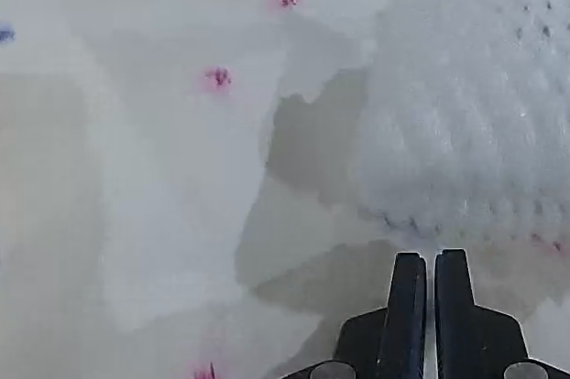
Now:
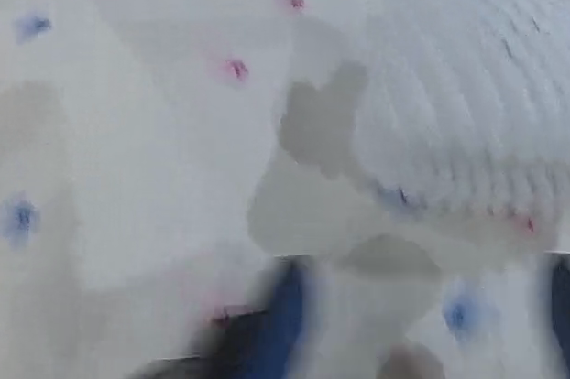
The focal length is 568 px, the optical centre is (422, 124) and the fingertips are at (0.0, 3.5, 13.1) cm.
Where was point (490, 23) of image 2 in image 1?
[508, 20]
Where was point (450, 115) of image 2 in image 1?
[466, 131]
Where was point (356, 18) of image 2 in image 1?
[355, 15]
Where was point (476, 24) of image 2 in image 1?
[492, 22]
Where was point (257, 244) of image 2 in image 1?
[244, 288]
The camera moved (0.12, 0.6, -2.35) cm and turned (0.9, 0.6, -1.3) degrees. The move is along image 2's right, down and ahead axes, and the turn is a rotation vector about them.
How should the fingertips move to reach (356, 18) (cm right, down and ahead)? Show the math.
Same point in image 1: (355, 15)
Lens distortion: small
With the camera's turn undone = (355, 15) rotated by (-0.9, -0.6, 1.3) degrees = (352, 23)
Disparity in y = 23 − 18 = 5 px, too small to triangulate
Depth by eye ≈ 20.6 cm
Right of the camera = (x − centre x) × depth / focal length = (356 − 422) × 20.6 / 568 = -2.4 cm
Down from the camera = (y − centre y) × depth / focal length = (18 − 124) × 20.6 / 568 = -3.8 cm
Offset = (right, down, depth) − fingertips = (-2.4, -3.8, 20.6) − (0.0, 3.5, 13.1) = (-2.4, -7.3, 7.5) cm
Between the fingers? no
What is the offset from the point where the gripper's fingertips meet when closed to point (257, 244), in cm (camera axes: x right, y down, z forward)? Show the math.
Same point in image 1: (244, 288)
Lens distortion: large, but it has little effect on this depth
With the camera's turn undone = (244, 288) rotated by (-0.9, -0.6, 1.3) degrees = (233, 294)
Disparity in y = 294 − 244 = 50 px
Pixels from centre = 294 − 124 = 170 px
Depth = (focal length × move down − pixels from centre × move ahead) / disparity = (568 × 0.6 − 170 × (-2.35)) / 50 = (340.8 − (-399.5)) / 50 = 740.3 / 50 = 14.8 cm
Right of the camera ≈ -4.5 cm
Down from the camera ≈ 3.3 cm
Offset = (right, down, depth) − fingertips = (-4.5, 3.3, 14.8) − (0.0, 3.5, 13.1) = (-4.5, -0.2, 1.7) cm
Between the fingers? no
